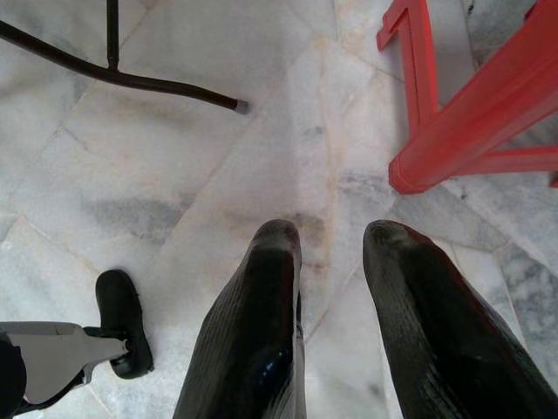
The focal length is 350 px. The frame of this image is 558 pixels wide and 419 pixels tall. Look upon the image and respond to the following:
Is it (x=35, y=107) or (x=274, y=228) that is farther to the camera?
(x=35, y=107)

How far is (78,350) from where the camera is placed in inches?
17.61

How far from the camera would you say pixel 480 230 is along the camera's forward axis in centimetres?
65.7

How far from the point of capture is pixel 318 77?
2.324ft

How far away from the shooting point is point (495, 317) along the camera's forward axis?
0.205ft

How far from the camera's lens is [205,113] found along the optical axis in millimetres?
703

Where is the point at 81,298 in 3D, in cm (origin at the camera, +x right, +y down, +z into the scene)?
(-37.4, 17.2, 65.8)

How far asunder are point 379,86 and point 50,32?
2.304ft

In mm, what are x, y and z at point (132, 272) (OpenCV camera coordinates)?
(-280, 125, 660)

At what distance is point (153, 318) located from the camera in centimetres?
64.8

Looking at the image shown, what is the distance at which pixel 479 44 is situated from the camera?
713mm

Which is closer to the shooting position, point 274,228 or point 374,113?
point 274,228

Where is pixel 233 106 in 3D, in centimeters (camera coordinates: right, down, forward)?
(-9.0, -19.0, 67.1)

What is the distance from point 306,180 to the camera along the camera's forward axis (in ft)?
2.222

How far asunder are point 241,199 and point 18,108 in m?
0.506

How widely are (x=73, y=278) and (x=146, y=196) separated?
0.204 m

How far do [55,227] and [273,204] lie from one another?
0.426 m

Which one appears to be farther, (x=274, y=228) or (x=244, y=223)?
(x=244, y=223)

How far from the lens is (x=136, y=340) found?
2.026ft

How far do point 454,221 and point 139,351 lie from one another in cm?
61.9

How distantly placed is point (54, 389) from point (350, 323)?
0.452m
